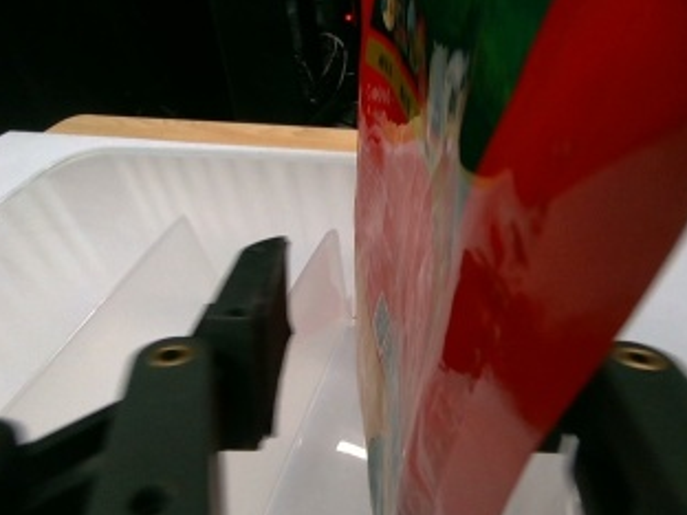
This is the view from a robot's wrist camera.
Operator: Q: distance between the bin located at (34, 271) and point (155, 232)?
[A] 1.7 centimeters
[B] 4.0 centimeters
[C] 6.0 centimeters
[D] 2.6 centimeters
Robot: C
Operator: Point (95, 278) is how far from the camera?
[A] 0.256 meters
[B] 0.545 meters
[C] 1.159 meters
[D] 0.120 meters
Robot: A
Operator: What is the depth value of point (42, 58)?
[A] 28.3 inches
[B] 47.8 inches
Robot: B
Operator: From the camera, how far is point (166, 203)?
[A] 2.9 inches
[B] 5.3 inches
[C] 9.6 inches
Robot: C
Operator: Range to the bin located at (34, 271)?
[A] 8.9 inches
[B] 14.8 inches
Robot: A
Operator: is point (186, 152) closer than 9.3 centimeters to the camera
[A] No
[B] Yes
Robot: A
